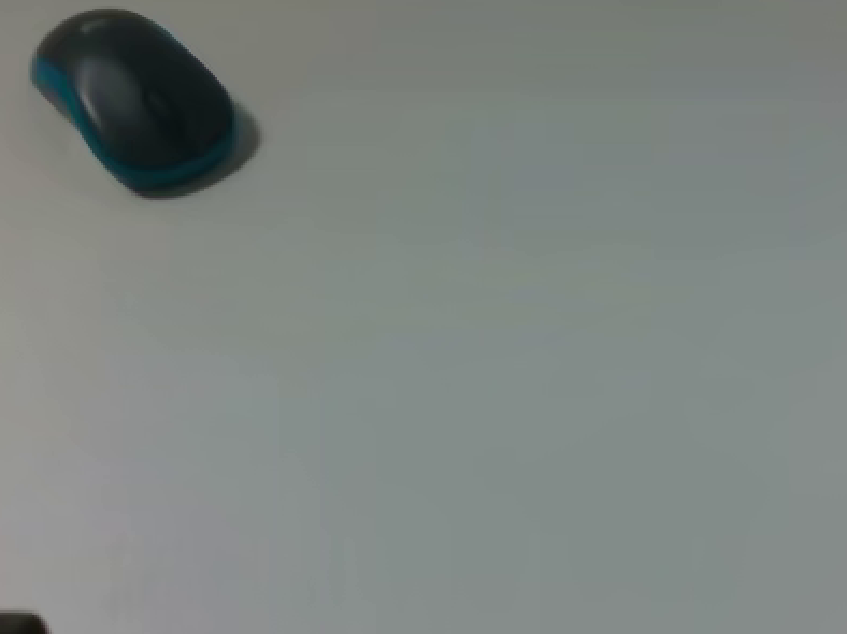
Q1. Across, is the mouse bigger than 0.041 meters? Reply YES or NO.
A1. YES.

